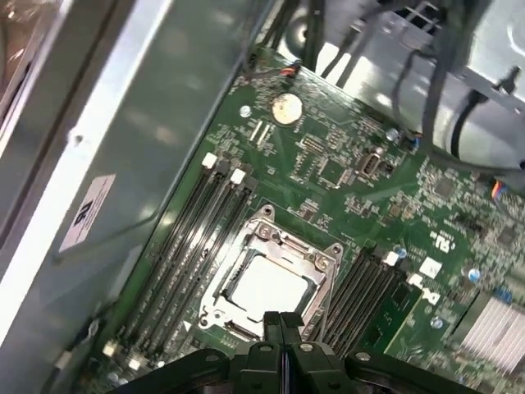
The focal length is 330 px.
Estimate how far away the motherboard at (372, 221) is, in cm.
23.8
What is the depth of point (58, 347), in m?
0.180
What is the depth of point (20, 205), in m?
0.077
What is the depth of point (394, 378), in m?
0.098
